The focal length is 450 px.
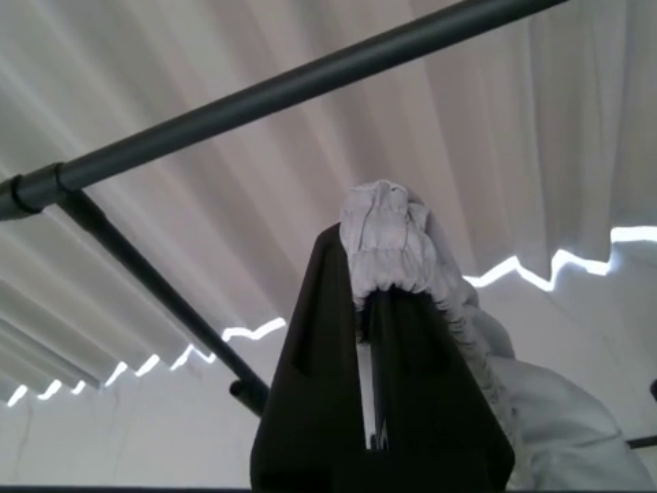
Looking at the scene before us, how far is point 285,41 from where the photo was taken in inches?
35.66

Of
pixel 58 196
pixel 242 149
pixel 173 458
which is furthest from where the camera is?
pixel 173 458

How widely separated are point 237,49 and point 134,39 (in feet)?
0.687

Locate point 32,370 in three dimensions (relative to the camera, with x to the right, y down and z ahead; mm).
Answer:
(-1168, 489, 1696)

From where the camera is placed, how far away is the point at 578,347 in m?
1.238

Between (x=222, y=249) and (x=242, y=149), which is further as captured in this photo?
(x=222, y=249)

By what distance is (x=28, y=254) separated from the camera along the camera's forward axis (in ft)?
4.219

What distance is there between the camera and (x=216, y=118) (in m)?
0.311

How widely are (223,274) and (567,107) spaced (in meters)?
1.037

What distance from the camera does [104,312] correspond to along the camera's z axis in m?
1.496

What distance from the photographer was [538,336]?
1.294 meters

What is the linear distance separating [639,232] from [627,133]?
0.401 m

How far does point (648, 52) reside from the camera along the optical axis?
95.7 cm

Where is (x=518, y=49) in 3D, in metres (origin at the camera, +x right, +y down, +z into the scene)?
(0.391, -0.405, 0.924)

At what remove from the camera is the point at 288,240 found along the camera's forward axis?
132.1cm

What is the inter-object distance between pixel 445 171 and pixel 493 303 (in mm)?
492

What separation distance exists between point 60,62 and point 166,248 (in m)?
0.578

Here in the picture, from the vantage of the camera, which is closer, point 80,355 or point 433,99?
point 433,99

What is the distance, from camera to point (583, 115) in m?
1.039

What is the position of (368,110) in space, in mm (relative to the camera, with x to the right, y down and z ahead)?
(92, -313, 1025)

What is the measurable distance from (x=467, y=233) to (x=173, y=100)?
34.37 inches

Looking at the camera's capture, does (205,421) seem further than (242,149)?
Yes

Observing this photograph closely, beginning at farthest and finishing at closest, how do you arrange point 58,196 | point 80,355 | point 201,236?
point 80,355, point 201,236, point 58,196
